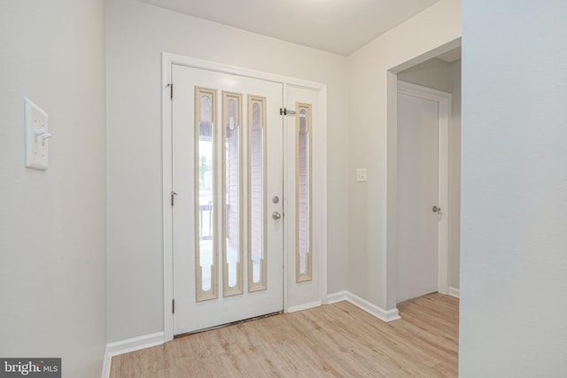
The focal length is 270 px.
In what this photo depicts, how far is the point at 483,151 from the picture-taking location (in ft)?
2.78

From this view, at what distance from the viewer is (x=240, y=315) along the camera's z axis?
89.9 inches

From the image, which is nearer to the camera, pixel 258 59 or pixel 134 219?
pixel 134 219

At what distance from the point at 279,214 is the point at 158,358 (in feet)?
4.54

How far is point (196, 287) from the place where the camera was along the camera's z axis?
2.12m

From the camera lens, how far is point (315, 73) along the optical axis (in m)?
2.62

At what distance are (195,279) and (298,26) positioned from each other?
2.25 m

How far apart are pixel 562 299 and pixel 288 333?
1.82m

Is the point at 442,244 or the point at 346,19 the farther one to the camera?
the point at 442,244

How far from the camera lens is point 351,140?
9.05ft

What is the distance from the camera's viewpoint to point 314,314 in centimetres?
244

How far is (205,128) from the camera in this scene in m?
2.15

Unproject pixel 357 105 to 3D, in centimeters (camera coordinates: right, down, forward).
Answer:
(75, -84, 268)

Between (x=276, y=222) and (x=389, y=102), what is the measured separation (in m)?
1.48

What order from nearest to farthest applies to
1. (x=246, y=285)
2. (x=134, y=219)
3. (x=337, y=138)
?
(x=134, y=219) < (x=246, y=285) < (x=337, y=138)

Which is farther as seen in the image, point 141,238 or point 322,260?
point 322,260

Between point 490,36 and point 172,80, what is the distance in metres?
1.95

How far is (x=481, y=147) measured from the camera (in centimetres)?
85

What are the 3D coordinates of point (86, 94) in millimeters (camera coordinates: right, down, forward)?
(-896, -431, 1206)

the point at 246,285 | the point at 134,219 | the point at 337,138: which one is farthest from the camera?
the point at 337,138

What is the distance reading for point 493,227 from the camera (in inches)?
32.4

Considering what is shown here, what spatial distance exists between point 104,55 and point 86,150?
0.99 metres

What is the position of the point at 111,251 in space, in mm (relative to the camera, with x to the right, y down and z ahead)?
(-1194, 436, 1838)
